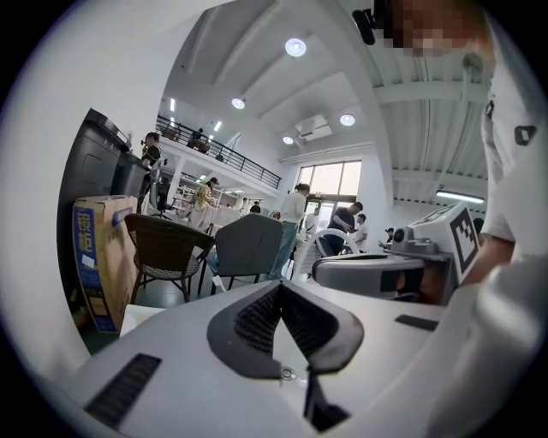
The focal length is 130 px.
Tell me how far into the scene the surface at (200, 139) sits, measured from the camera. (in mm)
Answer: about 4568 millimeters
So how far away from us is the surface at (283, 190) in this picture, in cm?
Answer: about 692.8 centimeters
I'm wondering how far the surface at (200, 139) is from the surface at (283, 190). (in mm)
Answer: about 4749 millimeters
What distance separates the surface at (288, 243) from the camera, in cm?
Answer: about 172.2 centimeters
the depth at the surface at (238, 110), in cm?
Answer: about 444.5 centimeters
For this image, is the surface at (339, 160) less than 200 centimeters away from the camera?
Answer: no
